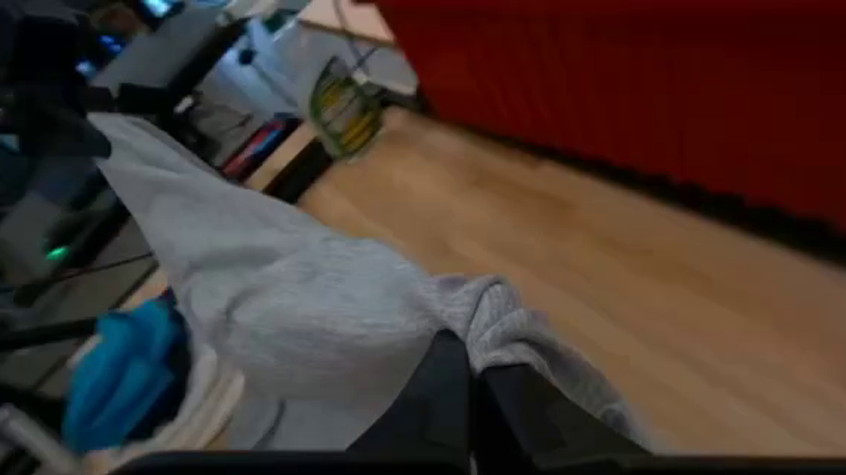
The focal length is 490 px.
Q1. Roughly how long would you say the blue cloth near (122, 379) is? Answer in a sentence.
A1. From one end to the other, the blue cloth near (122, 379) is roughly 19.4 centimeters.

